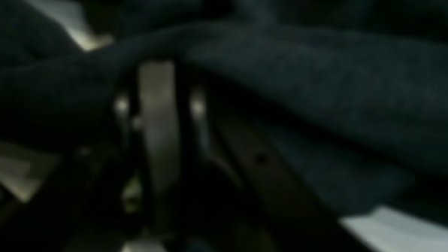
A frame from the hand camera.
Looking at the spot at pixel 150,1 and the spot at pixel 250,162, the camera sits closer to the spot at pixel 250,162.
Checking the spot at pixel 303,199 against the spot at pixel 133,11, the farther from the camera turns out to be the spot at pixel 133,11.
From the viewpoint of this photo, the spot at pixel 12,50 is 14.3 centimetres away.
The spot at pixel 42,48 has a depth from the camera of 14.3 centimetres.
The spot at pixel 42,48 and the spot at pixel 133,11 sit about 3.6 centimetres from each other.
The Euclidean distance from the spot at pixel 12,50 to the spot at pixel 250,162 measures 10.9 centimetres.
